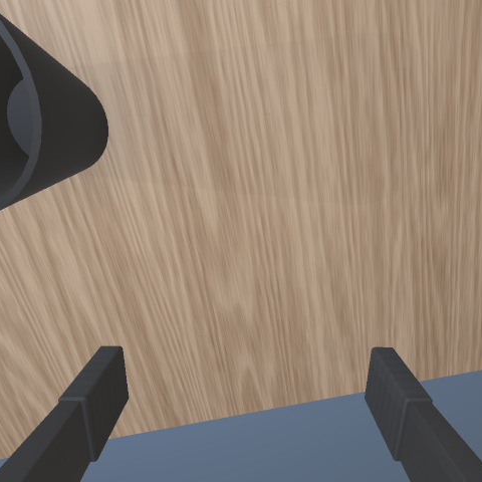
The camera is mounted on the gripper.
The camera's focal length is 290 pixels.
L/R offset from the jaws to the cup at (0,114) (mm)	left by 153
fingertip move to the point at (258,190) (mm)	right by 7, up by 46, forward by 133
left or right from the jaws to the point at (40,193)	left
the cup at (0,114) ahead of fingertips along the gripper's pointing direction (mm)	116
